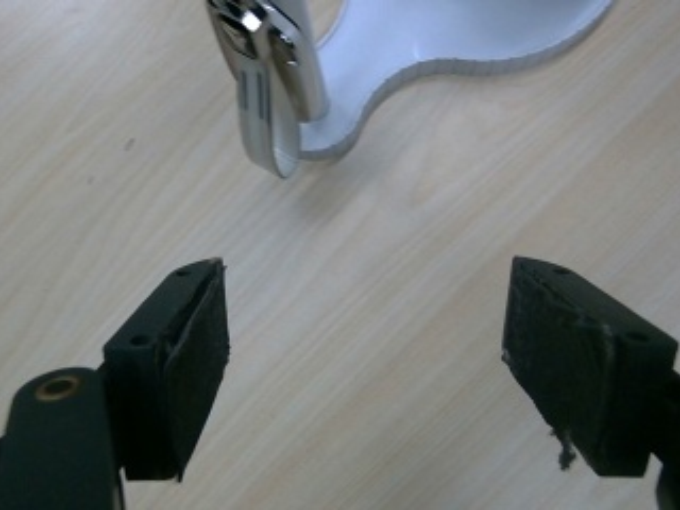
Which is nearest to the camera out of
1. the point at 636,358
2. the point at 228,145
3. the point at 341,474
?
the point at 636,358

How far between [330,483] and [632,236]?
210 mm

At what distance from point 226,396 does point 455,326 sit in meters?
0.13

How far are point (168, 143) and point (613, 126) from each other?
258 millimetres

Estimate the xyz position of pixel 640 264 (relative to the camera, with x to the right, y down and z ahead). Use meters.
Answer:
(0.160, 0.005, 0.247)

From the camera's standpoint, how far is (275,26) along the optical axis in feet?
0.56

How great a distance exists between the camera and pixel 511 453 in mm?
242

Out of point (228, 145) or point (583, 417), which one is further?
point (228, 145)

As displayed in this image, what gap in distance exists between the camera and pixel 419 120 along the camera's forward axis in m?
0.27

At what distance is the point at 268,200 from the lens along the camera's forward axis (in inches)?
10.69

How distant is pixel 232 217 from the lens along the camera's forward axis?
272mm

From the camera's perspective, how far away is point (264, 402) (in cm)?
25.8

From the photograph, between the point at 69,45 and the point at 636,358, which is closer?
the point at 636,358

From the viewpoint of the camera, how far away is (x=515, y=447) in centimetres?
24.2

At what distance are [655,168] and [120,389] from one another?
0.28 meters

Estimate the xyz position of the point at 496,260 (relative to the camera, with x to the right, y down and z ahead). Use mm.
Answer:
(86, 3, 255)

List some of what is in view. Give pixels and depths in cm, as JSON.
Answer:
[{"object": "clip", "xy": [266, 81], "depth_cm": 18.4}]

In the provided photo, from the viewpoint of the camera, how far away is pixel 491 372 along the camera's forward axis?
248 millimetres
